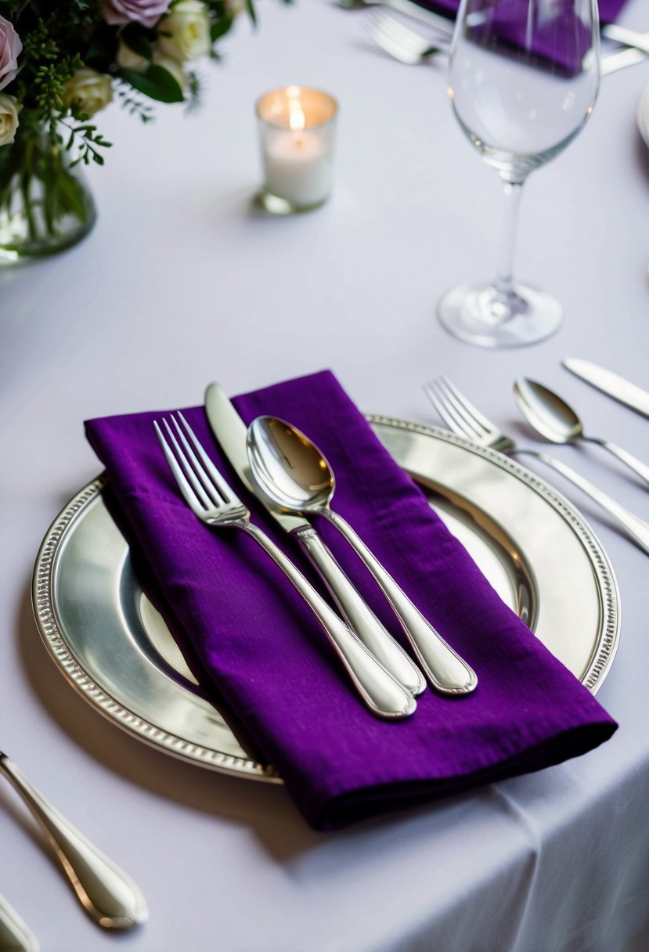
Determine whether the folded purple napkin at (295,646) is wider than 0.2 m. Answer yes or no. No
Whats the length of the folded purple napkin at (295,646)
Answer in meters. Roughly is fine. 0.27 m end to end.
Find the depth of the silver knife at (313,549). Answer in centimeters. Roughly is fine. 77 cm from the camera.
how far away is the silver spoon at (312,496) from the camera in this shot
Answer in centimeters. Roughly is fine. Looks like 81 cm.
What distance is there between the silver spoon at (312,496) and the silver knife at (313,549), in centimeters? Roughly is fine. Estimated: 5 cm.
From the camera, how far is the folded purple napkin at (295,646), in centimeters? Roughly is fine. I'd estimate 73 cm.
